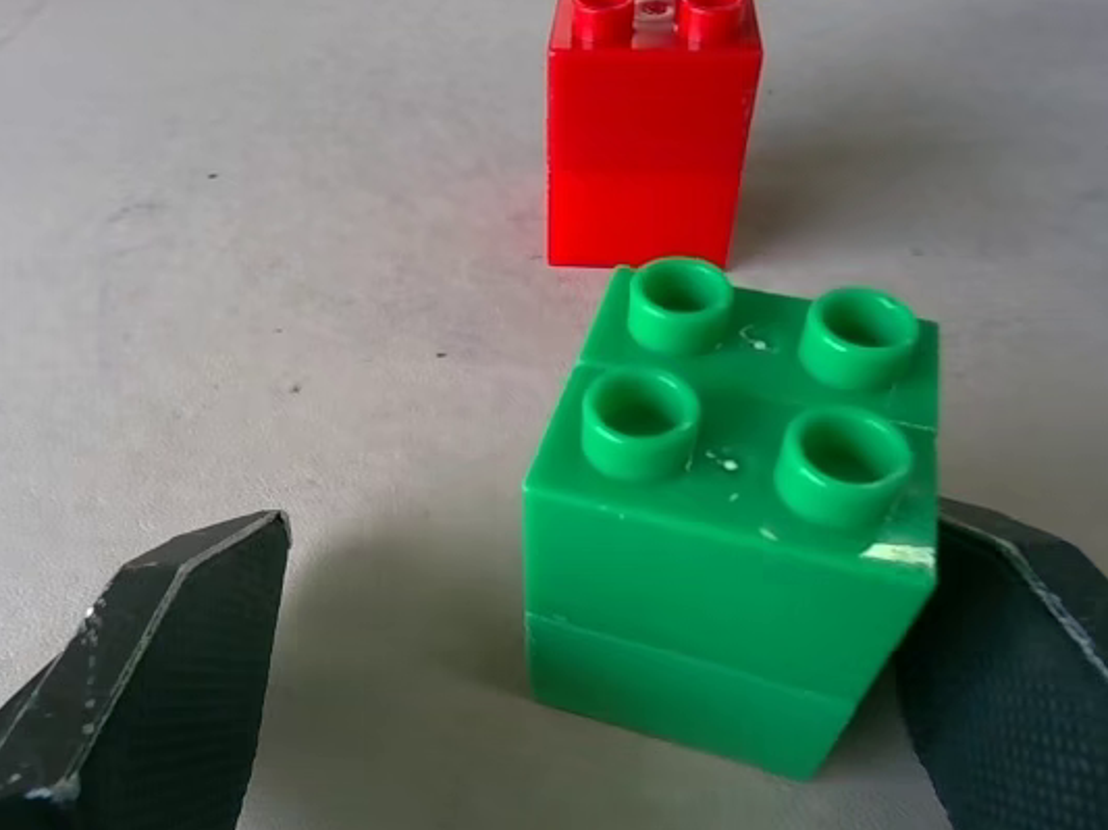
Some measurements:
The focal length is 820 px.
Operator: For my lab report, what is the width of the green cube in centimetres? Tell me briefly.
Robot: Around 3.4 cm across.
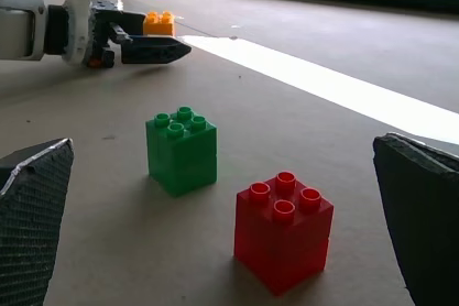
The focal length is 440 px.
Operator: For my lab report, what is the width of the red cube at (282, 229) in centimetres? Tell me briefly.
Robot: Around 5.1 cm across.
